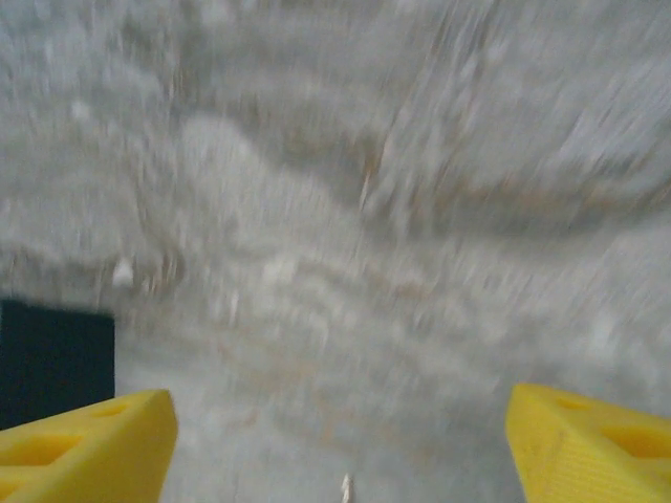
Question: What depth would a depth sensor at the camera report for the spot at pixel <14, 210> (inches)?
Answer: 14.7 inches

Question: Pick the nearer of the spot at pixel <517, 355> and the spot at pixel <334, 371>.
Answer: The spot at pixel <517, 355>

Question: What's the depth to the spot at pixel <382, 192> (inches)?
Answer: 9.3 inches

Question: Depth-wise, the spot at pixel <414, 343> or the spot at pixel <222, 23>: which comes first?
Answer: The spot at pixel <414, 343>

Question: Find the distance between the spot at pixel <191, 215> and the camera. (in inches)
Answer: 11.4 inches

